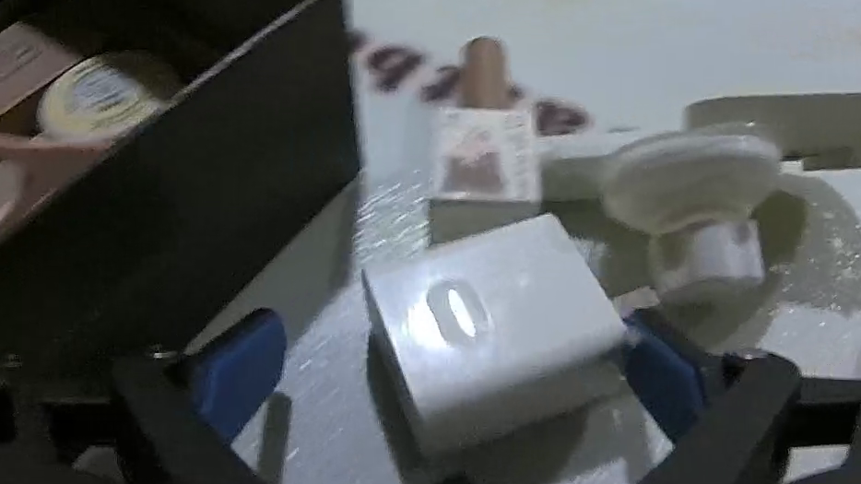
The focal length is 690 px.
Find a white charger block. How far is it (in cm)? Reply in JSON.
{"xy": [499, 335], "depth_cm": 14.1}
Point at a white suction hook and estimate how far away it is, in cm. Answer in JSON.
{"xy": [696, 196], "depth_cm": 16.4}
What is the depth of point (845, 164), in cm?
17.3
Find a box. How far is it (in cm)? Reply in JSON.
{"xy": [221, 173], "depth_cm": 15.8}
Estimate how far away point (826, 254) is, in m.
0.194
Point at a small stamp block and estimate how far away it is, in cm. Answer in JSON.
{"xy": [484, 146], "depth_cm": 19.9}
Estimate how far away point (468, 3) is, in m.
0.299
